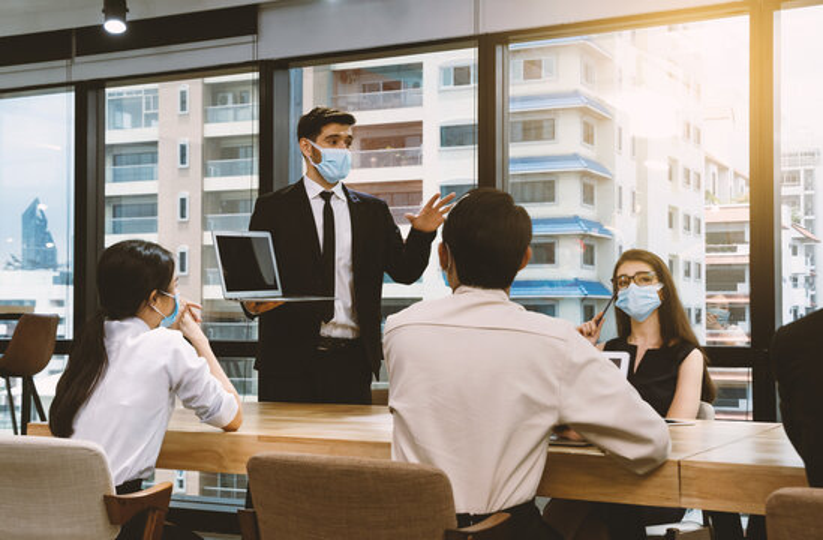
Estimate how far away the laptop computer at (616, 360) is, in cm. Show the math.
Opposite edges: (603, 351), (627, 375)
Actual size ~ 8.8 cm
Apparent size = sqrt((627 - 603)**2 + (375 - 351)**2) = 34 px
Focal length ~ 890 px
Depth = focal length * actual size / apparent size = 890 * 8.8 / 34 = 230.4 cm
